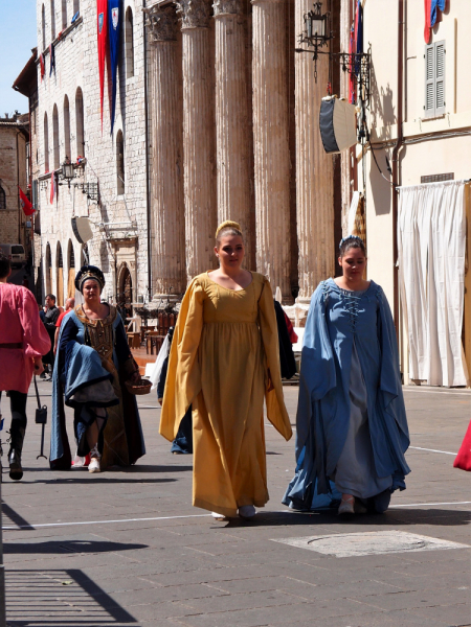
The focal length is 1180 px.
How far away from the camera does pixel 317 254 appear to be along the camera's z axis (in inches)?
1056

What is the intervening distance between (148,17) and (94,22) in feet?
22.4

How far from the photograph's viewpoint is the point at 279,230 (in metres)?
28.7

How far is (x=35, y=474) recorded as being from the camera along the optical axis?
10.1m

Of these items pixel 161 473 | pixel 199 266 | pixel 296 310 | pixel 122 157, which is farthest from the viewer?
pixel 122 157

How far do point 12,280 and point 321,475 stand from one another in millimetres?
67523

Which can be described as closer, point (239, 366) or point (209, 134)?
point (239, 366)

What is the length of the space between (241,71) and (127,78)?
9324 mm

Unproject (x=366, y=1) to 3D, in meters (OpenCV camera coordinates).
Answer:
(2.33, -5.54, 20.98)

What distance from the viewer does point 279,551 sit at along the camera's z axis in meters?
6.38

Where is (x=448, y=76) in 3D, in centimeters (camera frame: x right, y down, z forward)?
(343, -382, 1905)

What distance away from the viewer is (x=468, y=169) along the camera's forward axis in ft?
61.2

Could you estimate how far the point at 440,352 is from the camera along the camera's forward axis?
18.9 m

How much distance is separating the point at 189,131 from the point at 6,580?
28.3m

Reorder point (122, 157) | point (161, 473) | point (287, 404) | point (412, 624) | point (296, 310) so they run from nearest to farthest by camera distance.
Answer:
1. point (412, 624)
2. point (161, 473)
3. point (287, 404)
4. point (296, 310)
5. point (122, 157)

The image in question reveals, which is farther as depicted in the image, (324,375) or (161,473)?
(161,473)

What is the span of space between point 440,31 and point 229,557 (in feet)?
47.8

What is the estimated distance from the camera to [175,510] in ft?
26.1

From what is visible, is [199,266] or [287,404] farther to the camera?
[199,266]

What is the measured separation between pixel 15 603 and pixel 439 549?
2.35 meters

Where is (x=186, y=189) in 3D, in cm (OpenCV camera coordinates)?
(-139, -353, 3366)

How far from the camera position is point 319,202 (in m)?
26.5

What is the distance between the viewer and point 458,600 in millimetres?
5230
